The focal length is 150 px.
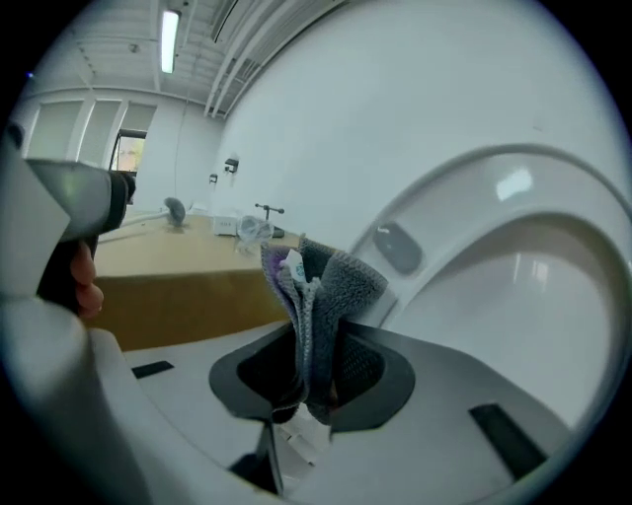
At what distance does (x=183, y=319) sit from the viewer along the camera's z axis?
0.13m

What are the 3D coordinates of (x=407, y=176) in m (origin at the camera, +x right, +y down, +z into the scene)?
(0.202, -0.164, 0.280)

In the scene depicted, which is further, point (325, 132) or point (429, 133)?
point (325, 132)

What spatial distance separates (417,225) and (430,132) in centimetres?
33.9

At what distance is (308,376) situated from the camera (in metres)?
0.08

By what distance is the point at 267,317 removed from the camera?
222 millimetres

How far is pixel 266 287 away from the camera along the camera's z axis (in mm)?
203

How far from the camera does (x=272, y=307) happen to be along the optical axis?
22.3 cm

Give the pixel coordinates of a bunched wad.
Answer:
[326, 281]

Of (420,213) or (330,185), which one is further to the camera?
(330,185)

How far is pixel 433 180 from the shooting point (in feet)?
0.29

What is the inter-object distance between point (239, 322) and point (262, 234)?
0.25m

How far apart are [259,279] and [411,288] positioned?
175mm

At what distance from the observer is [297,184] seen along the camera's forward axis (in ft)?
1.70

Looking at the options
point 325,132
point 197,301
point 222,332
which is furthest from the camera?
point 325,132

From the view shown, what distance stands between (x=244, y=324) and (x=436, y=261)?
24.3 centimetres

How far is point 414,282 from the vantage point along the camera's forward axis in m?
0.11

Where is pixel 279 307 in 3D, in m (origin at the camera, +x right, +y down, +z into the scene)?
(-0.060, 0.096, 0.236)
